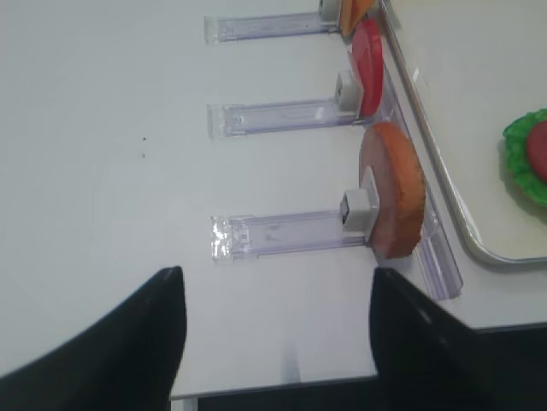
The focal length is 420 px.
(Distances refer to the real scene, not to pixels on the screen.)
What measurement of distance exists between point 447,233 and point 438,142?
95 millimetres

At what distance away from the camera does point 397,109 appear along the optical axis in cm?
41.4

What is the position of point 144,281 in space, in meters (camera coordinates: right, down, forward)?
(-0.101, 0.074, 0.327)

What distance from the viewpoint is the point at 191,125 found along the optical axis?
1.348 ft

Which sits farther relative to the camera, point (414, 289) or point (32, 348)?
point (32, 348)

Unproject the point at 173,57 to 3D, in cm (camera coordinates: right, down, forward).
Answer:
(-11.2, -14.2, 46.4)

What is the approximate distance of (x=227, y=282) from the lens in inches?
12.79

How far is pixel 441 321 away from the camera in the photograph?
0.09 metres

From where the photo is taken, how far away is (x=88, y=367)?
0.229 ft

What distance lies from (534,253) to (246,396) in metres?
0.25

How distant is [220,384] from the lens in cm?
28.8

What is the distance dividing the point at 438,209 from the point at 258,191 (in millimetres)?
154

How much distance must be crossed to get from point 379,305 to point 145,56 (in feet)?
1.42

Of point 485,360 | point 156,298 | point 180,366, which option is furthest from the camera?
point 180,366

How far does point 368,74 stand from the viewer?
0.36 metres

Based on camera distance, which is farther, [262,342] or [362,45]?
[362,45]

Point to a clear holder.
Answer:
(282,234)

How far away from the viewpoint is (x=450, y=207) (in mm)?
357
